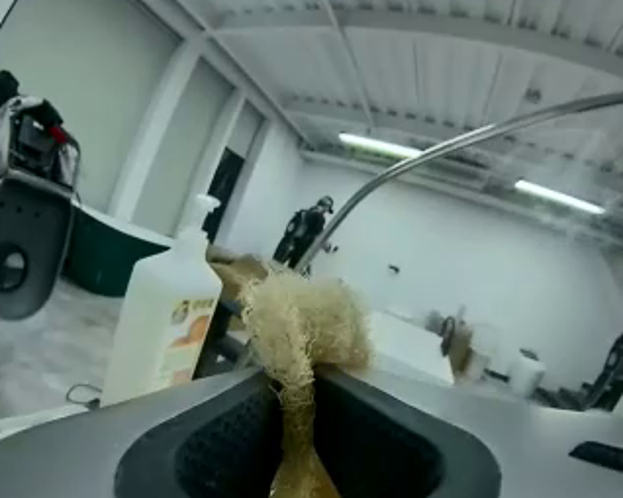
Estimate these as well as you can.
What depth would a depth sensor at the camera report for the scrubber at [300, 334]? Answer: 0.10 m
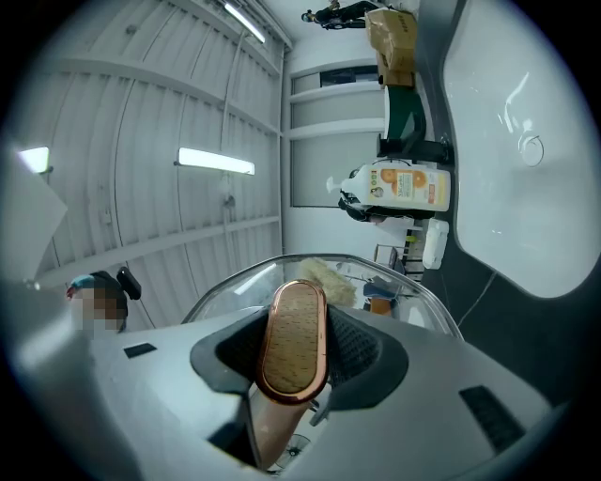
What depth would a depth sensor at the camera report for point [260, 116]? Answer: 2.34 m
